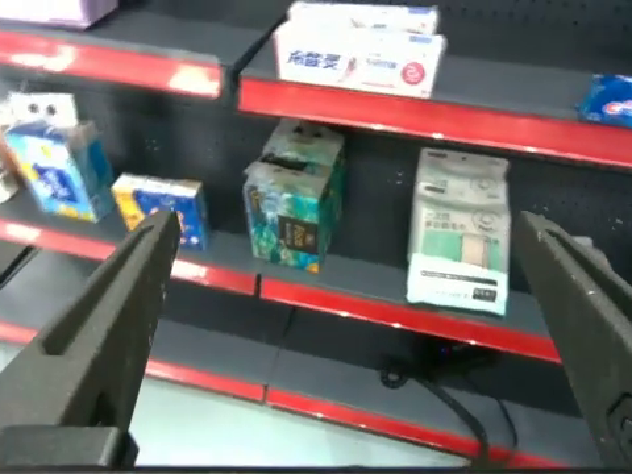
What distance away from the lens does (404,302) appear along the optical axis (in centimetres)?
77.1

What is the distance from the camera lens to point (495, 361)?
108.6cm

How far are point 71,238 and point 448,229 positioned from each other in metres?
0.73

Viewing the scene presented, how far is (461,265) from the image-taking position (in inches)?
30.19

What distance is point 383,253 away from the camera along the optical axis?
0.86m

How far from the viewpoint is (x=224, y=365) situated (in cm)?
104.8

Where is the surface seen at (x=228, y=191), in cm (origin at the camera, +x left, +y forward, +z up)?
(19.4, 95.5, 9.9)

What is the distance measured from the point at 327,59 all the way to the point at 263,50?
0.12 metres

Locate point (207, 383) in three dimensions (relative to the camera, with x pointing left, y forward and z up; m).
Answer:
(0.264, 1.042, -0.356)

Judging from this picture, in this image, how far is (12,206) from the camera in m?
0.92

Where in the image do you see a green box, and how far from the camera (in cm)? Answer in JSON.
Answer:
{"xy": [295, 198], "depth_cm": 69.8}

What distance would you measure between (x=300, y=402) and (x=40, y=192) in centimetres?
71.8

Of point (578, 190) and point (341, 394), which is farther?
point (341, 394)

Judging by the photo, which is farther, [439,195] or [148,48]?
[439,195]

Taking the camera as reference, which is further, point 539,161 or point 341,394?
point 341,394

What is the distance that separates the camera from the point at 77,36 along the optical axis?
1.866 feet

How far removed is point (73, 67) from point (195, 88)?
0.567 ft

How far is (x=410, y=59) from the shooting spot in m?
0.49
